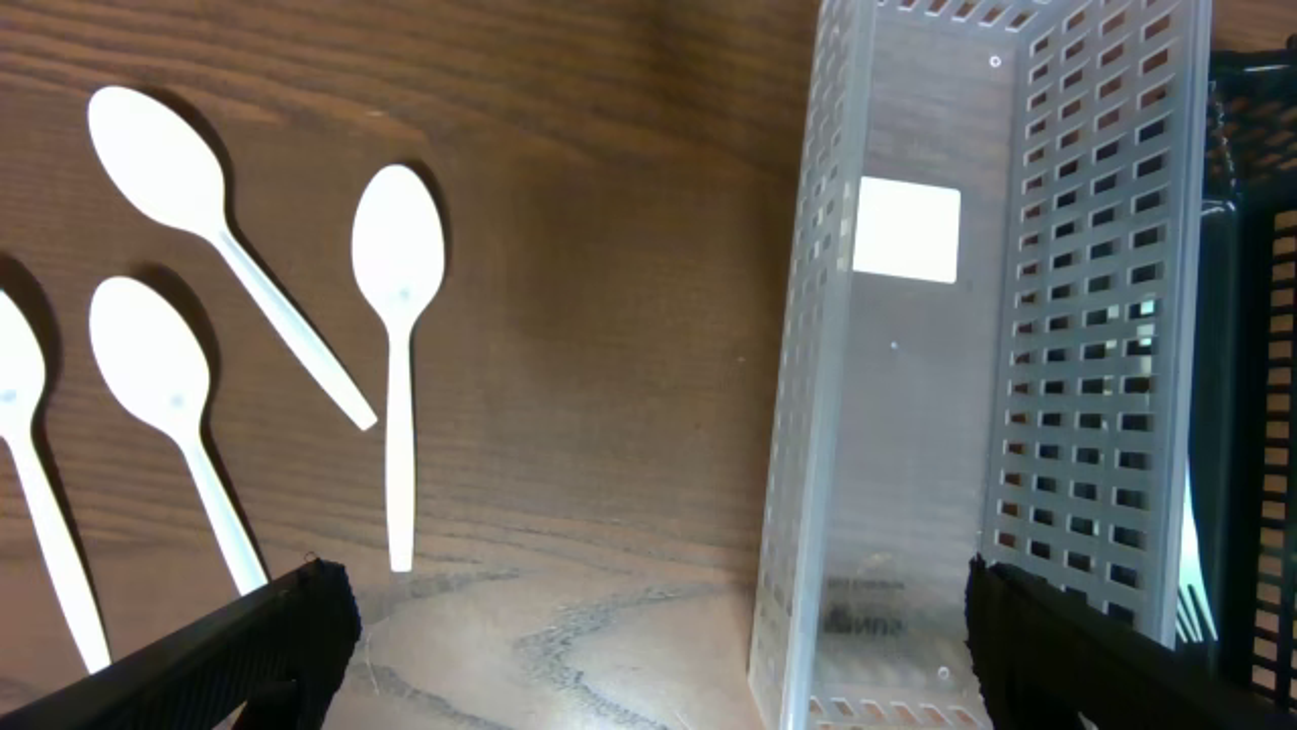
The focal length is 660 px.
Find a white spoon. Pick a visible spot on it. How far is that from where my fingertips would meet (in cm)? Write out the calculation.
Where the fingertips would meet: pixel (645, 598), depth ~ 9.5 cm
White spoon: pixel (398, 246), depth ~ 28.2 cm
Ahead = object depth - fingertip depth = 28.2 - 9.5 = 18.7 cm
Right of the fingertips ~ -10.8 cm
Down from the fingertips ~ -8.5 cm
Total distance = sqrt(ahead**2 + right**2 + down**2) = sqrt(18.7**2 + (-10.8)**2 + (-8.5)**2) = 23.2 cm
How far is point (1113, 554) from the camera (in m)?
0.23
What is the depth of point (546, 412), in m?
0.29
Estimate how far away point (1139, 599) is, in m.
0.22
